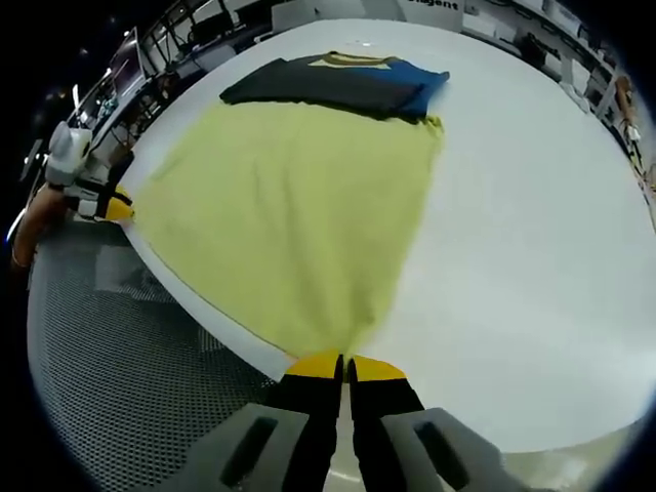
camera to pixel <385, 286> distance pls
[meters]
I'd say 0.134 meters.
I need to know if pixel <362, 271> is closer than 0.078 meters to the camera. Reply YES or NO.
NO
